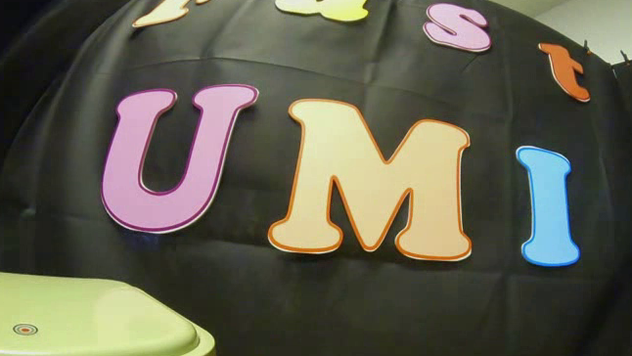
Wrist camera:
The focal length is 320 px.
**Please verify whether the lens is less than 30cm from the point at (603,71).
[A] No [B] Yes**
A

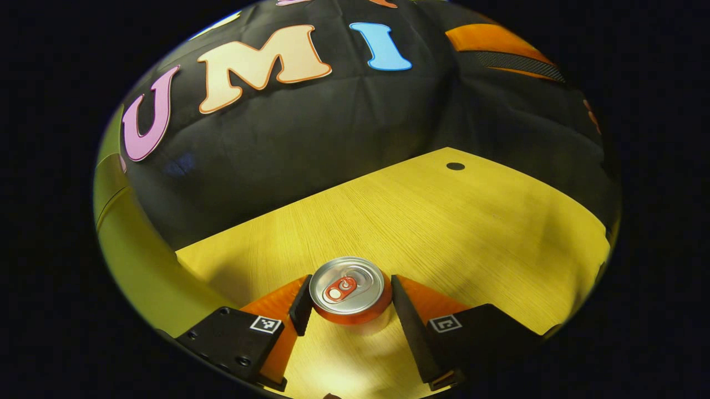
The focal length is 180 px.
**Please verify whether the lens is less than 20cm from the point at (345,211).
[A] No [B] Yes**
A

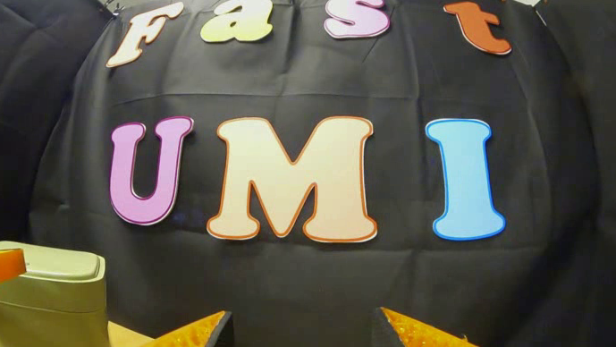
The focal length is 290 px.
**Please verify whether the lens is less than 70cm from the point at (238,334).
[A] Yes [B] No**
A

